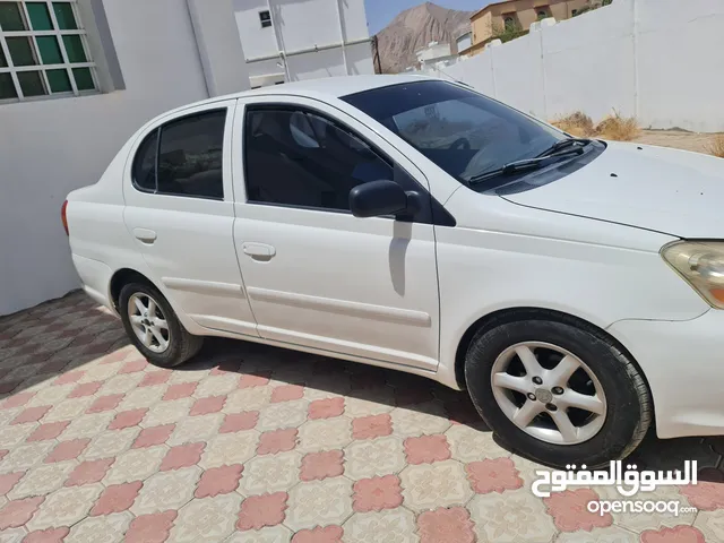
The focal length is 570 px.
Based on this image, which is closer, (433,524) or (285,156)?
(433,524)

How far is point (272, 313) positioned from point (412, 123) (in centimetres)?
125

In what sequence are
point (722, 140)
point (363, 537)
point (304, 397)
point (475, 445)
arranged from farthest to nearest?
point (722, 140) → point (304, 397) → point (475, 445) → point (363, 537)

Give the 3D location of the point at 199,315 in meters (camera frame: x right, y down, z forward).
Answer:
(-1.01, 0.27, 3.52)

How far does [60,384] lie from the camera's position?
4.19 meters

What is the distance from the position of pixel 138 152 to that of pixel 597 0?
1924 inches

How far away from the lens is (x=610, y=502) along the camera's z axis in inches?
88.2

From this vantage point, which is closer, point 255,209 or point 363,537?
point 363,537

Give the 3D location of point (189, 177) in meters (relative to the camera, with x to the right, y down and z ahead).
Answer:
(-1.03, -0.56, 3.38)

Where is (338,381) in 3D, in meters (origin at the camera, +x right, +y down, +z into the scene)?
(-0.14, 0.67, 3.46)

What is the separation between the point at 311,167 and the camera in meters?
2.87

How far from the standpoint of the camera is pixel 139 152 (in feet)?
12.2

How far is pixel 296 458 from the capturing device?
2822mm

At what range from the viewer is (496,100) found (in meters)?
3.44

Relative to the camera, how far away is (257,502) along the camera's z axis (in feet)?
8.43

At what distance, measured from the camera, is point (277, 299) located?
3029 millimetres

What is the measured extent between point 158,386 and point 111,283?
31.2 inches

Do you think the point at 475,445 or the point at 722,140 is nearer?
the point at 475,445

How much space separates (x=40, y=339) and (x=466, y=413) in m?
4.09

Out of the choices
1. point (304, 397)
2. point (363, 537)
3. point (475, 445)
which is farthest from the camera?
point (304, 397)

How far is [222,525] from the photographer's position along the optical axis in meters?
2.47

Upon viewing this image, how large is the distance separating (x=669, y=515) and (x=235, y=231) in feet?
7.72

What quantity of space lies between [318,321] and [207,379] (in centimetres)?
129
